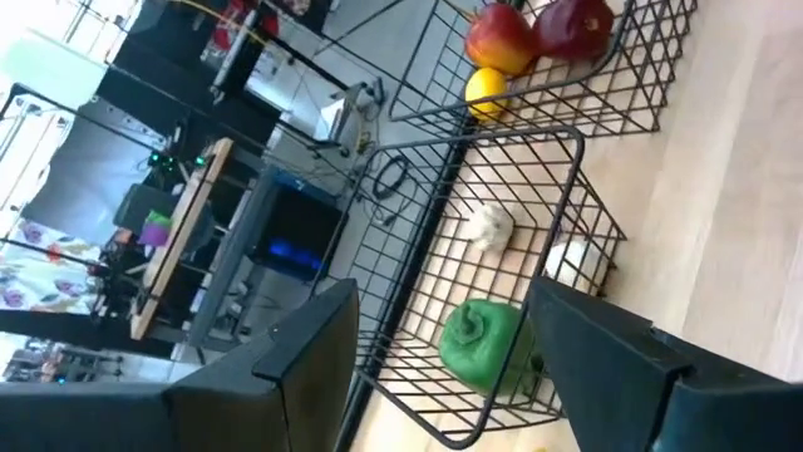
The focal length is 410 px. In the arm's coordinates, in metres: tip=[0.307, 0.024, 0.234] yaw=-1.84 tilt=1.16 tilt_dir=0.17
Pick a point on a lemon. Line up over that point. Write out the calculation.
Lemon: at (486, 83)
Spot straight below the gripper: (702, 426)
Error right in the picture ≈ -0.075 m
Error up in the picture ≈ 0.390 m
Picture right, in the arm's axes = (cos(yaw), sin(yaw)) = (cos(-1.84), sin(-1.84)) = (-0.266, -0.964)
Picture up, in the arm's axes = (-sin(yaw), cos(yaw)) = (0.964, -0.266)
Move = error right × picture right + error up × picture up = -0.075 × (-0.266, -0.964) + 0.390 × (0.964, -0.266) = (0.396, -0.031) m
Target = tip + move = (0.307, 0.024) + (0.396, -0.031) = (0.703, -0.007) m
Length of the move = √(0.396² + (-0.031)²) = 0.397 m
Lined up to begin with (within 0.02 m)? 0.397 ≥ 0.02, so no
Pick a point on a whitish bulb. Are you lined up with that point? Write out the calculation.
Whitish bulb: at (489, 227)
Spot straight below the gripper: (702, 426)
Error right in the picture ≈ -0.110 m
Error up in the picture ≈ 0.195 m
Picture right, in the arm's axes = (cos(yaw), sin(yaw)) = (cos(-1.84), sin(-1.84)) = (-0.266, -0.964)
Picture up, in the arm's axes = (-sin(yaw), cos(yaw)) = (0.964, -0.266)
Move = error right × picture right + error up × picture up = -0.110 × (-0.266, -0.964) + 0.195 × (0.964, -0.266) = (0.217, 0.054) m
Target = tip + move = (0.307, 0.024) + (0.217, 0.054) = (0.524, 0.078) m
Length of the move = √(0.217² + 0.054²) = 0.224 m
Lined up (within 0.02 m)? 0.224 ≥ 0.02, so no
